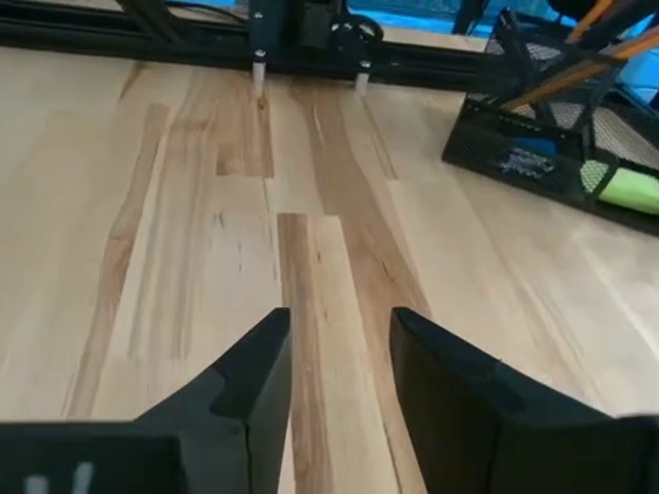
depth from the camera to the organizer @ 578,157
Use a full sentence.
The organizer @ 578,157 sits 37.5 centimetres from the camera.
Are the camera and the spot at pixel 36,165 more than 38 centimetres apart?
no
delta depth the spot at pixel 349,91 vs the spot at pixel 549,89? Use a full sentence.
Along the optical axis, the spot at pixel 349,91 lies beyond the spot at pixel 549,89 by 7.7 centimetres.
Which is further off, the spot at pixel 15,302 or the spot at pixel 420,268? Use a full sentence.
Ranking the spot at pixel 15,302 and the spot at pixel 420,268 by depth, the farther comes out as the spot at pixel 420,268.
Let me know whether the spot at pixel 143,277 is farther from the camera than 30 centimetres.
no
